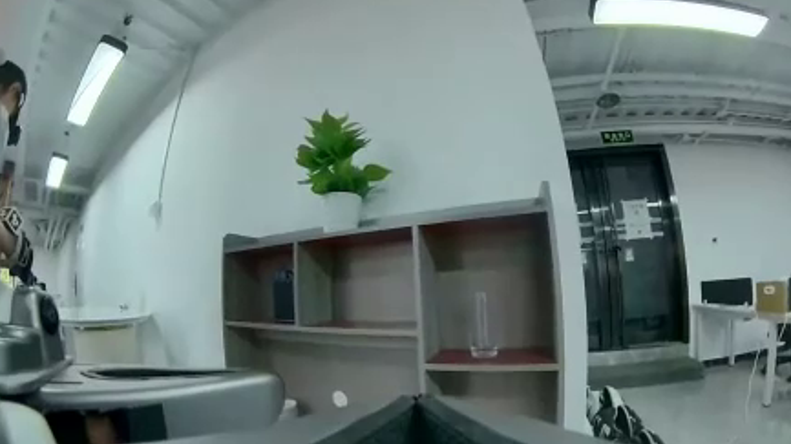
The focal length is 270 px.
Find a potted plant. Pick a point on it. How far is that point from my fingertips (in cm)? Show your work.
Where the fingertips would meet: pixel (409, 392), depth ≈ 10.7 cm
Potted plant: pixel (326, 152), depth ≈ 55.3 cm
Forward = object depth − fingertip depth = 55.3 − 10.7 = 44.6 cm
Right of the fingertips ≈ -21.0 cm
Down from the fingertips ≈ -29.3 cm
Straight-line distance = √(forward² + right² + down²) = √(44.6² + (-21.0)² + (-29.3)²) = 57.3 cm
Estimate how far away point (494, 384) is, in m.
0.578
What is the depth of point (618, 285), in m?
2.784
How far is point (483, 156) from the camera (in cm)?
61.9
